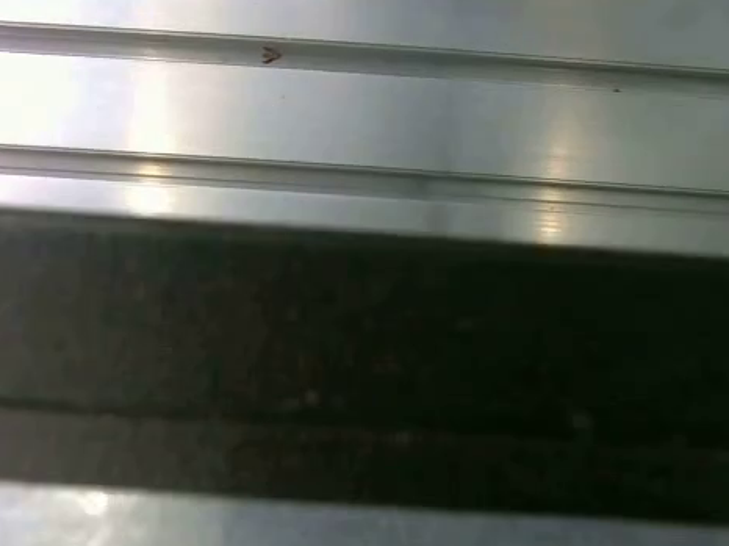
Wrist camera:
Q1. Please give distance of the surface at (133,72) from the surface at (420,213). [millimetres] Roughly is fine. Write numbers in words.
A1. One hundred six millimetres.

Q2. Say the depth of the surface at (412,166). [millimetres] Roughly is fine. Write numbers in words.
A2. Two hundred seven millimetres.

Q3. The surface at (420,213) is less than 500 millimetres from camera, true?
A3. Yes.

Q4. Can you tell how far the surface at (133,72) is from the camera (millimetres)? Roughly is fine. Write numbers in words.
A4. Two hundred millimetres.

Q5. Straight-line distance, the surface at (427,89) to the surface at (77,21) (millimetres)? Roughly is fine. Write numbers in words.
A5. One hundred seventeen millimetres.

